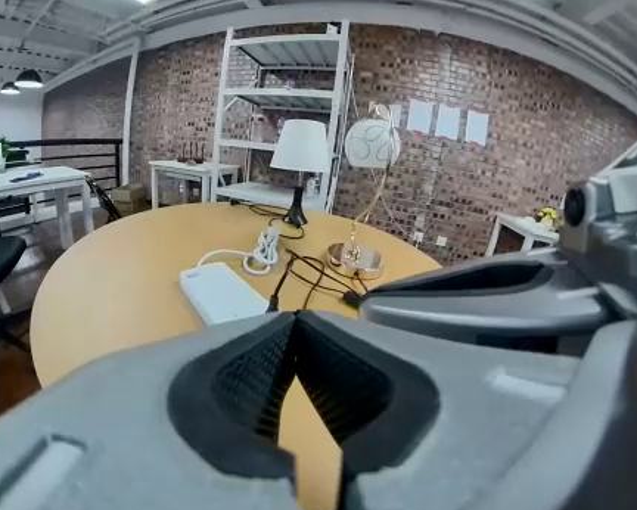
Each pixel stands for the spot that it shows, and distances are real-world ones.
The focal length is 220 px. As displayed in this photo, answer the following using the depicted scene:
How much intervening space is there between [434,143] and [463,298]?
7.290 ft

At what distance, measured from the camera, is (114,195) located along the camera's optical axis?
2.138 metres

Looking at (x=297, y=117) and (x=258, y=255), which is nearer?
(x=258, y=255)

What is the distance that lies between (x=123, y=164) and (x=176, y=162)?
147.2cm

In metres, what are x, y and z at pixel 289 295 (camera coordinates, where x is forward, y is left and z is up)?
(0.410, 0.052, -0.075)

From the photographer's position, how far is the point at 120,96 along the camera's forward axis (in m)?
1.987

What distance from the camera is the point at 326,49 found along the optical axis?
1230mm

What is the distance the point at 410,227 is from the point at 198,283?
2.124 metres

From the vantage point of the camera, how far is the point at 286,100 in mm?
1528

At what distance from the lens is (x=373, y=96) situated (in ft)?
5.558

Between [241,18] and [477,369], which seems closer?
[477,369]

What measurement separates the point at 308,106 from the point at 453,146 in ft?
4.602

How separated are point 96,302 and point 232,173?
7.011 feet

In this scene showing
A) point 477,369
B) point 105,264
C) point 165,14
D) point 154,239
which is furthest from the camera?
point 165,14

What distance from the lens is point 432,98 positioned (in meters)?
1.606

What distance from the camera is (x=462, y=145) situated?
5.687 ft

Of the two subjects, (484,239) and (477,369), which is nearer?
(477,369)

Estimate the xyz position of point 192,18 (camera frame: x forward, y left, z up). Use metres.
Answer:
(1.454, 1.487, 2.771)

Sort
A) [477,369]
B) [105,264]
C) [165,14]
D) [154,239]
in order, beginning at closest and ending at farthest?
[477,369]
[105,264]
[154,239]
[165,14]

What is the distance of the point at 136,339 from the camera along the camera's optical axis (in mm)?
242

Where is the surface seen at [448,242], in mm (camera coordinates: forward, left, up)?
(2116, -1312, 85)

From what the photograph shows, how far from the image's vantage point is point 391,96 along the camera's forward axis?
1.668 m

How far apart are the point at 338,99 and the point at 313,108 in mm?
660
